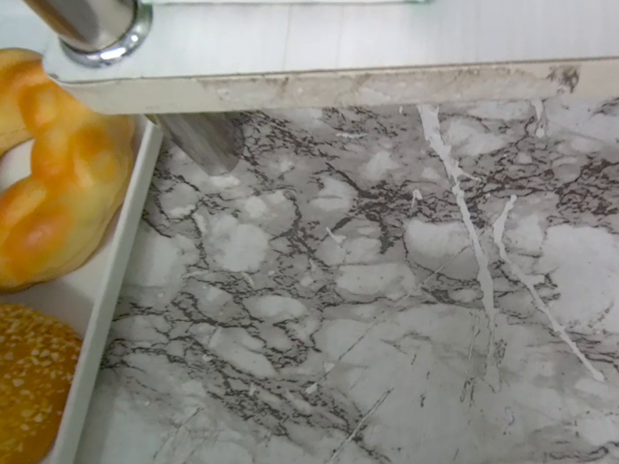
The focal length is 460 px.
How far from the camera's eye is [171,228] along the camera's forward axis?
0.736ft

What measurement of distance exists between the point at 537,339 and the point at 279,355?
0.328ft

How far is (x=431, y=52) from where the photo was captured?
135 millimetres

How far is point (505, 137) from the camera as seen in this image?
183mm

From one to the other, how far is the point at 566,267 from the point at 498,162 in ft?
0.16

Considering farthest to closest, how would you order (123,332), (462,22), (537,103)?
(123,332) > (537,103) > (462,22)

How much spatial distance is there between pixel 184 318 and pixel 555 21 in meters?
0.17

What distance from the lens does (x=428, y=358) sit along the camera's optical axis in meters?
0.16

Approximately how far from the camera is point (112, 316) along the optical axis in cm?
21.9

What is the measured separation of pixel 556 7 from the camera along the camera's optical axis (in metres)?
0.13

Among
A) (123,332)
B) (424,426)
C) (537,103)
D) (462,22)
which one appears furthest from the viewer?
(123,332)

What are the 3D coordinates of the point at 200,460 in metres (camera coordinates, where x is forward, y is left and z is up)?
(0.183, 0.039, -0.081)

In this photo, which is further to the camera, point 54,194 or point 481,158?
point 54,194

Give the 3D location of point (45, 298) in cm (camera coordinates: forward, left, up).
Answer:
(22.9, 10.3, -2.8)

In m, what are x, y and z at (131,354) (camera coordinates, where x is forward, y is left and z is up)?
(0.209, 0.067, -0.048)

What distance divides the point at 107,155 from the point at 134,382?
0.281 ft

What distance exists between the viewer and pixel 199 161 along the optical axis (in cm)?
22.1

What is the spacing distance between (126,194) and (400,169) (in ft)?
0.36

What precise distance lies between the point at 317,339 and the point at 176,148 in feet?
0.36

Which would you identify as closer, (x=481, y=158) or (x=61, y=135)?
(x=481, y=158)

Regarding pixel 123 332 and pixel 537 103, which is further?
pixel 123 332

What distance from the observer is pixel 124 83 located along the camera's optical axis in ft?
0.56

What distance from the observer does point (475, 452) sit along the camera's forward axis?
5.73 inches
